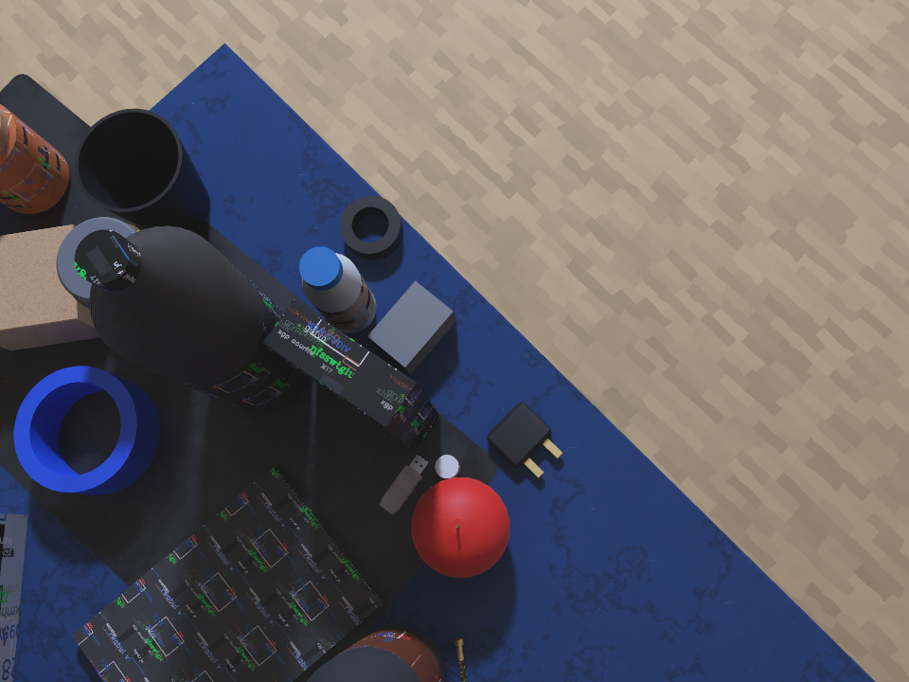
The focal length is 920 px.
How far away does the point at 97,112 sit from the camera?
1.715 metres

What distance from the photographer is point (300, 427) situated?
0.776 meters

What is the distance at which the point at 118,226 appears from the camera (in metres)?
0.681

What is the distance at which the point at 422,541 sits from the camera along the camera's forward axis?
2.265 ft

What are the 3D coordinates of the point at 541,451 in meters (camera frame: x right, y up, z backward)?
(0.072, -0.091, -0.757)

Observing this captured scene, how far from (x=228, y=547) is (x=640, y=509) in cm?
33.5

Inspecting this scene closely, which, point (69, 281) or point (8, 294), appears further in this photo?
point (8, 294)

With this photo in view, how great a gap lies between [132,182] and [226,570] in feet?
1.125

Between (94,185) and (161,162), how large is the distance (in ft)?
0.254

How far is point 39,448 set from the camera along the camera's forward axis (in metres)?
0.751

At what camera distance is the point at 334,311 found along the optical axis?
0.712 metres

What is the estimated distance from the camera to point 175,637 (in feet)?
2.399

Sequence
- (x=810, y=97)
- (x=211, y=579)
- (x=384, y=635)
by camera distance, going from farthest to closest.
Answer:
(x=810, y=97) > (x=211, y=579) > (x=384, y=635)

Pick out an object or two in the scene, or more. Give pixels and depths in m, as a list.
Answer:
- bottle (187, 315): 0.536 m
- cup (141, 170): 0.802 m

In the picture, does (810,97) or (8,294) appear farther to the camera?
(810,97)

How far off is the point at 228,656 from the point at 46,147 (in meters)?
0.460

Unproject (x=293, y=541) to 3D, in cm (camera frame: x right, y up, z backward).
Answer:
(-13.0, -16.2, -74.0)

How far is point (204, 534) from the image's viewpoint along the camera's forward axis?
74.6 cm
